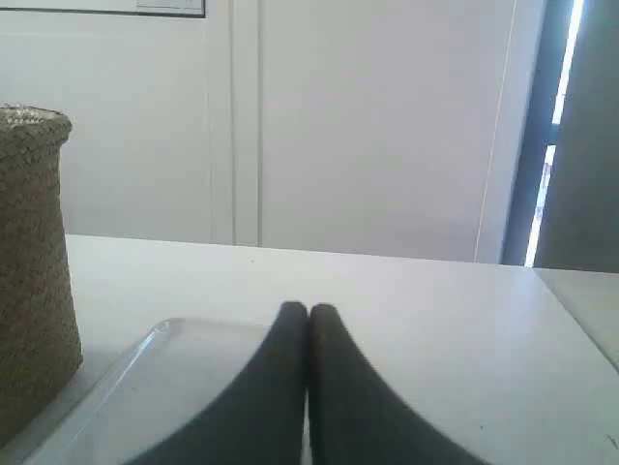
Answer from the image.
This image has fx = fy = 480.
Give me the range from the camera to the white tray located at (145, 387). The estimated depth of the white tray located at (145, 387) from the camera is 452 mm.
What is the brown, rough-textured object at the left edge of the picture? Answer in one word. Basket
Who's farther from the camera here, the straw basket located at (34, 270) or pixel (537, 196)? From the camera's viewpoint, the farther of the straw basket located at (34, 270) and pixel (537, 196) is pixel (537, 196).
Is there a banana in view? No, there is no banana in view.
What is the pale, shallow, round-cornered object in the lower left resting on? It is resting on the white table.
